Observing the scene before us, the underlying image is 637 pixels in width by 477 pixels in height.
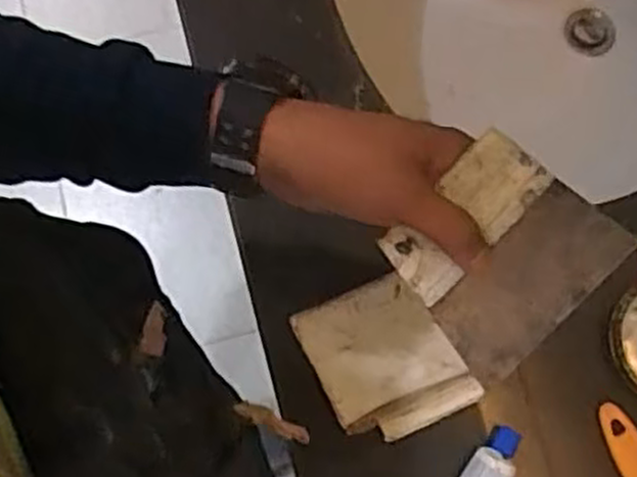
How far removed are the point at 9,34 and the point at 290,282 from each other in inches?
12.26

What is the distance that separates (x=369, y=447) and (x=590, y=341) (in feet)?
0.598

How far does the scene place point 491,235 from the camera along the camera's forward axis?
0.406 metres

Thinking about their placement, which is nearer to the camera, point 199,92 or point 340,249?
point 199,92

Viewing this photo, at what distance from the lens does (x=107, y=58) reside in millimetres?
408

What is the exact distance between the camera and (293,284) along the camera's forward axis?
656mm

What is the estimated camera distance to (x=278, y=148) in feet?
1.266

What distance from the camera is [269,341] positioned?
0.646 metres

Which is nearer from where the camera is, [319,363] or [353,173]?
[353,173]

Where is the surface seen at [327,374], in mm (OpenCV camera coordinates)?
(7, 99, 581)

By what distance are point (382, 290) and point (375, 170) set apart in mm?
224

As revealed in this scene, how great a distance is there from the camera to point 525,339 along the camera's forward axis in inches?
16.39

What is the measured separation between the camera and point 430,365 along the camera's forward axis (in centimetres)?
57.3

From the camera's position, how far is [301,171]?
1.274ft

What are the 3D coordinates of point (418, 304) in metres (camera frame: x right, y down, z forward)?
(0.074, 0.049, 0.583)

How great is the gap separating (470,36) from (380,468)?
1.743 ft

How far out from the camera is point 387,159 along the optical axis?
0.381 m

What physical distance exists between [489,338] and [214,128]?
0.580 ft

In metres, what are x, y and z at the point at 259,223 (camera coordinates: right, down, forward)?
(-0.047, -0.012, 0.647)

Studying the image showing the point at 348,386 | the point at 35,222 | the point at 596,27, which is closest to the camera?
the point at 35,222

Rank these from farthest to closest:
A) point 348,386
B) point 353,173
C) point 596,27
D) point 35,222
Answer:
1. point 596,27
2. point 348,386
3. point 35,222
4. point 353,173

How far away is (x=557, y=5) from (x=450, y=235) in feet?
1.856

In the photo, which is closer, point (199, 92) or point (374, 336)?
point (199, 92)
